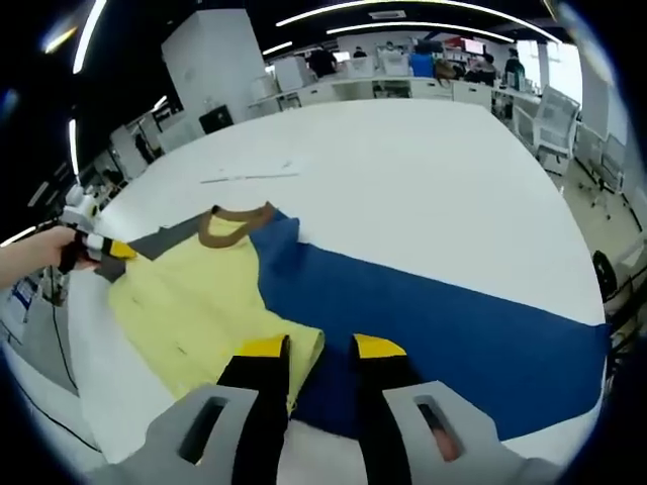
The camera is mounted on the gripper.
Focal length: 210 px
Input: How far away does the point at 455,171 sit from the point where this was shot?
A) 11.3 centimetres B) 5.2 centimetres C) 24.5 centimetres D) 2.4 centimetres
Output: C) 24.5 centimetres
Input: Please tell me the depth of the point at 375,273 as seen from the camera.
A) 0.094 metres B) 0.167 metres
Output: B) 0.167 metres
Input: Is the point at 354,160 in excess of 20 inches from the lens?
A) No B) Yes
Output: A) No
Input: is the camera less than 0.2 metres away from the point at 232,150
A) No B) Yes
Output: A) No
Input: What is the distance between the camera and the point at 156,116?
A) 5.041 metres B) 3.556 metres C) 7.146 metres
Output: B) 3.556 metres
